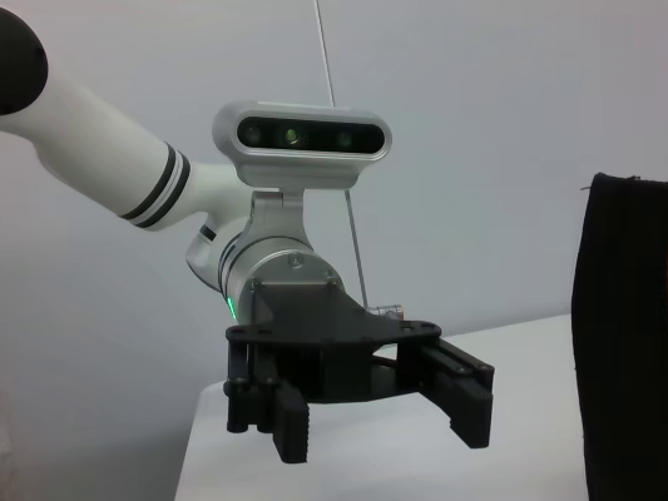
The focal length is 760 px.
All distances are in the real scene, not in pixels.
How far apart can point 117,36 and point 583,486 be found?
599 millimetres

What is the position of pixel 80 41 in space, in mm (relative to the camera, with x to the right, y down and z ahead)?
(-253, -209, 767)

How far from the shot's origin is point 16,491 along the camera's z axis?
2.268 metres

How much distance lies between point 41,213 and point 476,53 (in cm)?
47.9

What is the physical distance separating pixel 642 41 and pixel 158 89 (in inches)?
20.21

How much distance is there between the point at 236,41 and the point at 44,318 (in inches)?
13.66

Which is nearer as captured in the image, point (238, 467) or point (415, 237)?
point (238, 467)

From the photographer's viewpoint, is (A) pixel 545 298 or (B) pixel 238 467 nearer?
(B) pixel 238 467

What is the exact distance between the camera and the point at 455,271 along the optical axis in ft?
2.722

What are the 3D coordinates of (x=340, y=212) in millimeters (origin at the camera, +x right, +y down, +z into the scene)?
(7, -41, 811)

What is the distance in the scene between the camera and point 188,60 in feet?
2.549

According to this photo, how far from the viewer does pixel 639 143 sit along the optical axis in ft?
2.699

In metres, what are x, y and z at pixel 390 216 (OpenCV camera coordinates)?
(0.061, -0.037, 0.816)

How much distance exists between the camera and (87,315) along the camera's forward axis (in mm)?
797

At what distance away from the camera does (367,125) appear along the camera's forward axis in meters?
0.420

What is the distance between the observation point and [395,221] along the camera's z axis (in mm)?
818

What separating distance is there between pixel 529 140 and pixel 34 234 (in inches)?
20.72

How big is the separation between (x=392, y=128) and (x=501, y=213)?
152 mm

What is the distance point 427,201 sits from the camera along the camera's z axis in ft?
2.680

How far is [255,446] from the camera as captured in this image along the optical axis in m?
0.615
